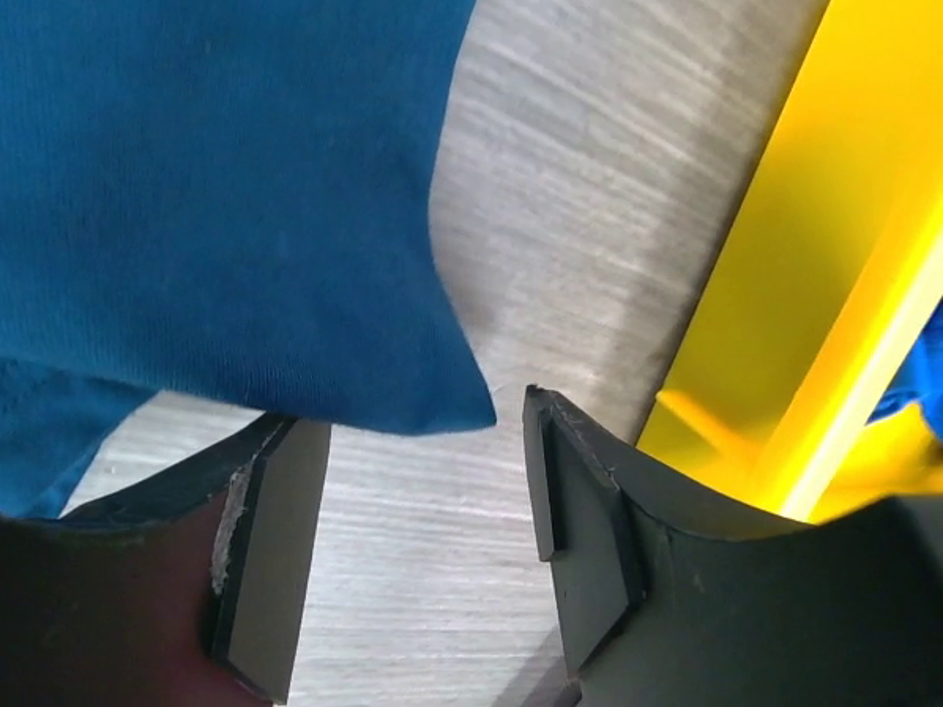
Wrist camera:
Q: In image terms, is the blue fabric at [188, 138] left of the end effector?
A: Yes.
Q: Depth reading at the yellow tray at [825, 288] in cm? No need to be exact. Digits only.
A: 15
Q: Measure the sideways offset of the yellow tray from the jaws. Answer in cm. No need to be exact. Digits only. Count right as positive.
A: 10
